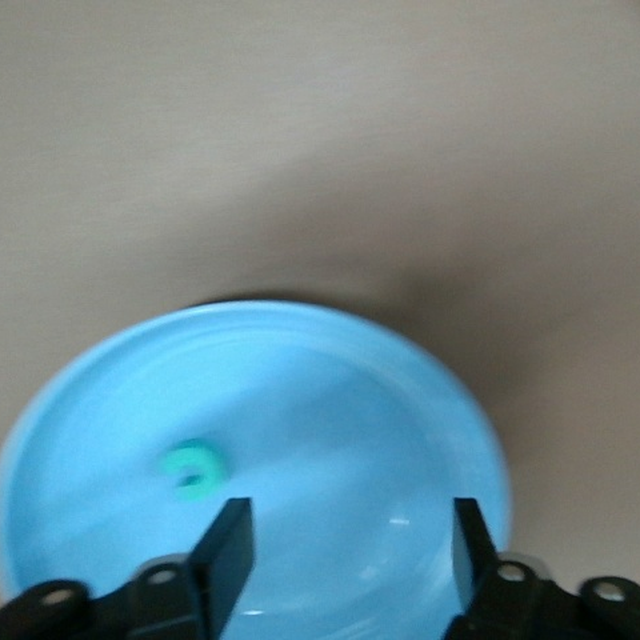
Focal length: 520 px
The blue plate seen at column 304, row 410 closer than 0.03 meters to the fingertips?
No
